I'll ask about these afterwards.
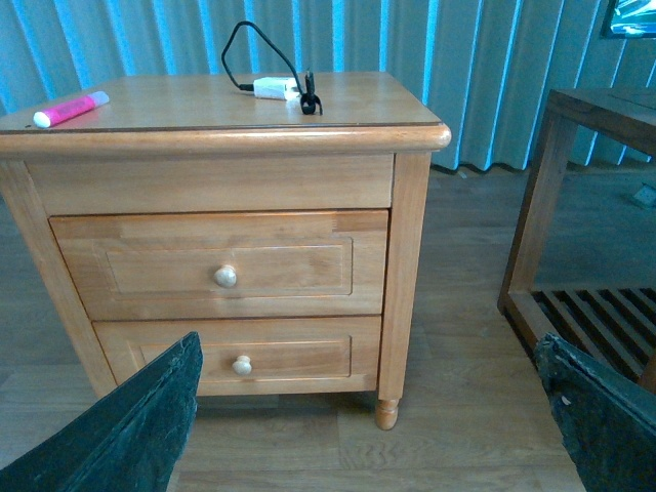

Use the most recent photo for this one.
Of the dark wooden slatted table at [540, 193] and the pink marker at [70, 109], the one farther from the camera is the dark wooden slatted table.
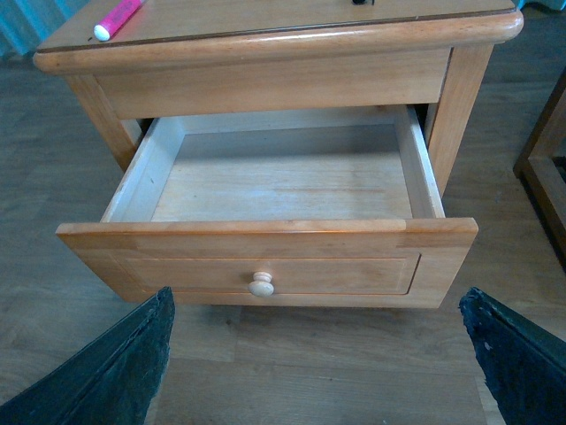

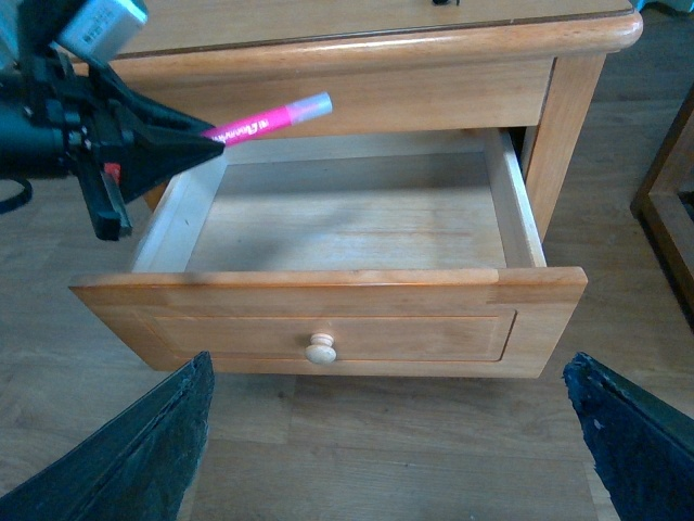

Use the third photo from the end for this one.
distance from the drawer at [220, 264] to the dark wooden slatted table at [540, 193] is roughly 58 cm
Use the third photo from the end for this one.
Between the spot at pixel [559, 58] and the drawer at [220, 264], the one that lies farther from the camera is the spot at pixel [559, 58].
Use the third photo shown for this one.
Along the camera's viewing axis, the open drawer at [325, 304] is 31 cm out.
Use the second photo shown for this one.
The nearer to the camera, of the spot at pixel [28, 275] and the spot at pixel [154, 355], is the spot at pixel [154, 355].
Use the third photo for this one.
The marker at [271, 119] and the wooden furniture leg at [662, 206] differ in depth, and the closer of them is the marker.
